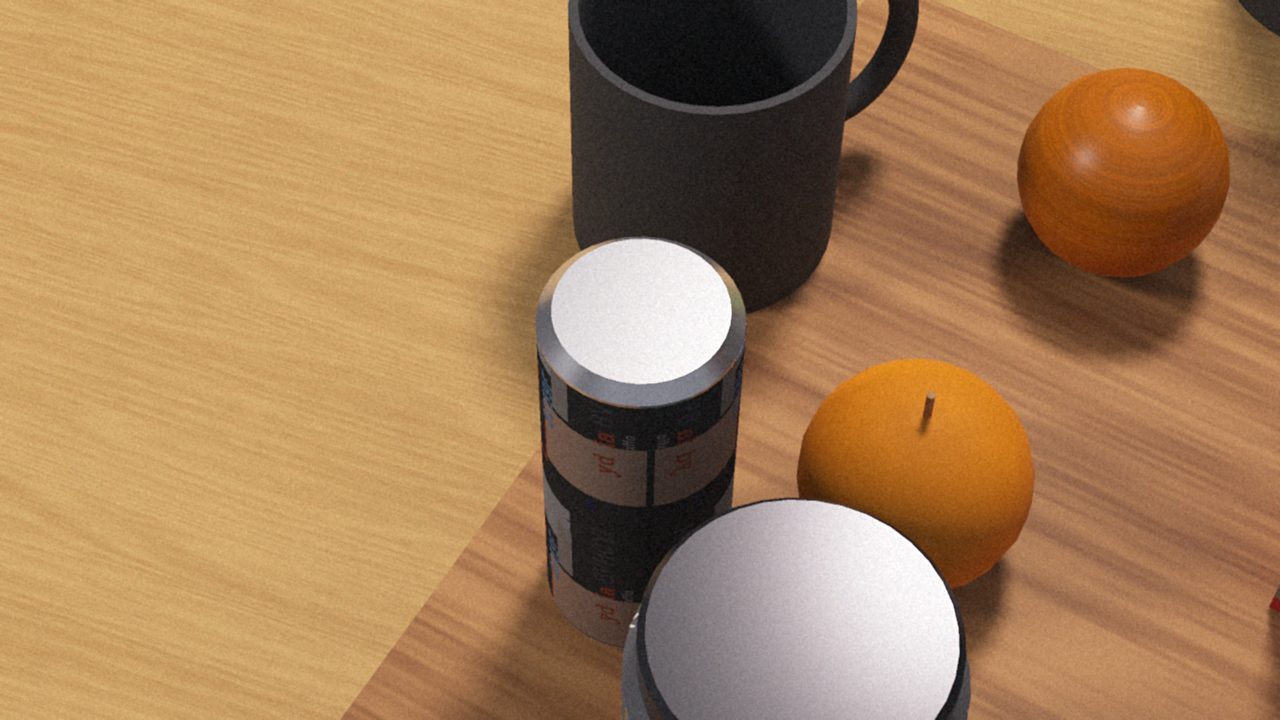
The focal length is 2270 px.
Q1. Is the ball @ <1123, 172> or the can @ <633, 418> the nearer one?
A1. the can

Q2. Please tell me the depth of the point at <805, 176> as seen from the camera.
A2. 69.1 cm

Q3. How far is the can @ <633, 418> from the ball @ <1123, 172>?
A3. 21.3 cm

